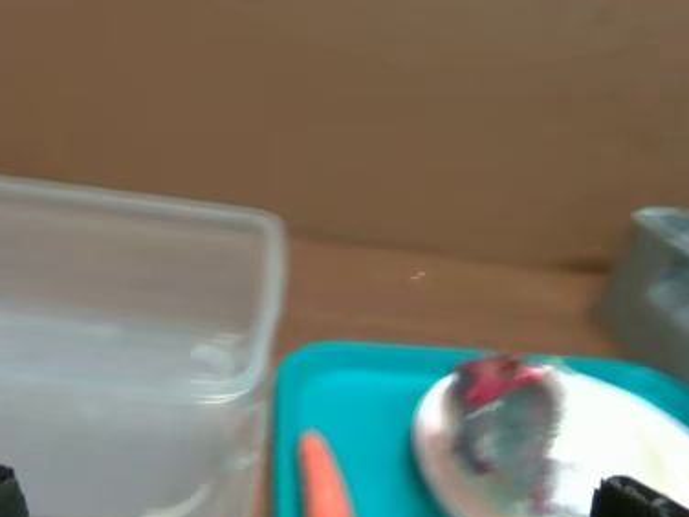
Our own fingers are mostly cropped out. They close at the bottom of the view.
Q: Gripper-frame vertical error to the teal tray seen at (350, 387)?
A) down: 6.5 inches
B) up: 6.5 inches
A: A
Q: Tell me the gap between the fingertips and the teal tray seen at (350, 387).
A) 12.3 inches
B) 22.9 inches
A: A
